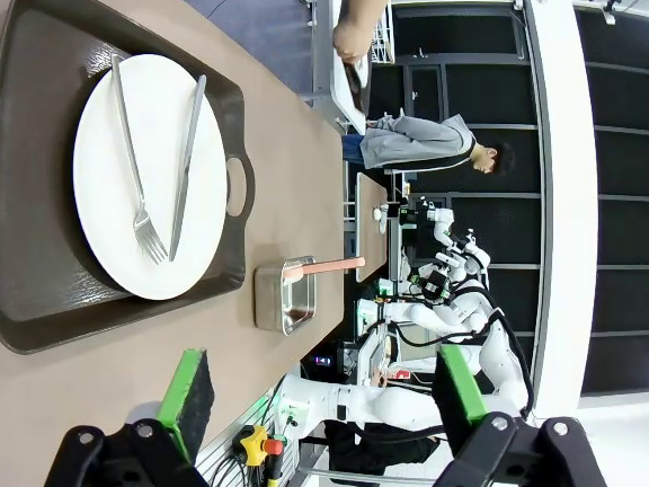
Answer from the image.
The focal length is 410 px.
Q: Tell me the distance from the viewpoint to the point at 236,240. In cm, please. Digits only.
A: 56.7
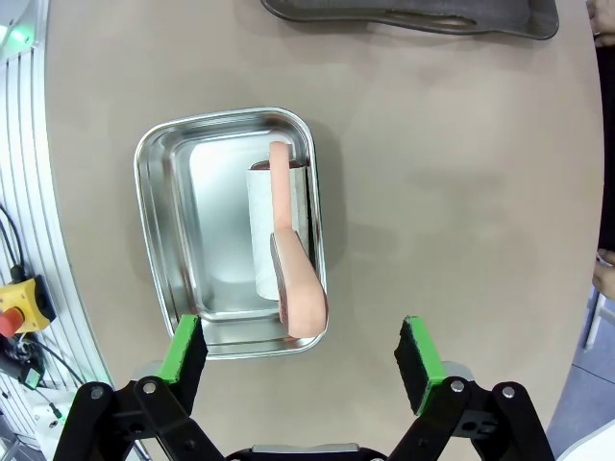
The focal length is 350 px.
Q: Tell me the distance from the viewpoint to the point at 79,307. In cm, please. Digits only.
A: 46.4
